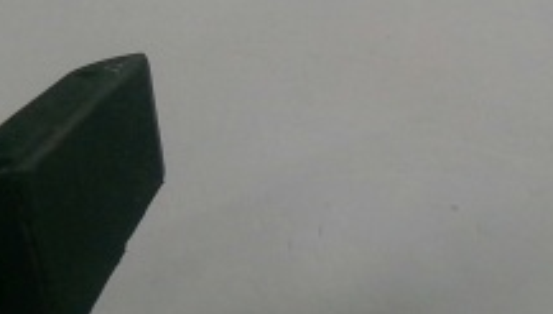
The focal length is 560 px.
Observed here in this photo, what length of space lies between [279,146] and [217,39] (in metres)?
0.067

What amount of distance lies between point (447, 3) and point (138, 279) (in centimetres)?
17.4

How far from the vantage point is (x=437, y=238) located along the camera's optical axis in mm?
161

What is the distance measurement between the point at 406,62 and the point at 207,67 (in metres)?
0.079

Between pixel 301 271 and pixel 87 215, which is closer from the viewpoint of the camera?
pixel 87 215

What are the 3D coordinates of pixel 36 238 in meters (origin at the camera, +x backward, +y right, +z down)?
(-0.074, -0.029, 0.010)

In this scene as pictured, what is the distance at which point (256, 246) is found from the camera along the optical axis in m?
0.165

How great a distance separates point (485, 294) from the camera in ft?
0.486

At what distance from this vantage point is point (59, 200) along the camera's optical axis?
0.254ft

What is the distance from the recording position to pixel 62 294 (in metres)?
0.079

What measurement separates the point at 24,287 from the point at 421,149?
0.136 m

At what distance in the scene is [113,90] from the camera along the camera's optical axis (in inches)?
3.57

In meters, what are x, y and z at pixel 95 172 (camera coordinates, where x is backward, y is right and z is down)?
(-0.085, -0.026, 0.002)

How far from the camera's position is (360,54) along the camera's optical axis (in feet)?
0.723

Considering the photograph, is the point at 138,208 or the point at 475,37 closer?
the point at 138,208

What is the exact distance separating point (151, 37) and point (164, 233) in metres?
0.100

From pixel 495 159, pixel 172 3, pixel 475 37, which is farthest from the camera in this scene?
pixel 172 3

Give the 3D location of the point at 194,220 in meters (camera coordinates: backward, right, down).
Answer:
(-0.173, -0.023, 0.019)

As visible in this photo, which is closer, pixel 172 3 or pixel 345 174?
pixel 345 174

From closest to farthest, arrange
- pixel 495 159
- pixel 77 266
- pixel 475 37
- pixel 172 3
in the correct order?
pixel 77 266 < pixel 495 159 < pixel 475 37 < pixel 172 3

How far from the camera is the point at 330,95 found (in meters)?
0.205

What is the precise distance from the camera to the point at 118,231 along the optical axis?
9.3cm

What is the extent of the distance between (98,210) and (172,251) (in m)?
0.082
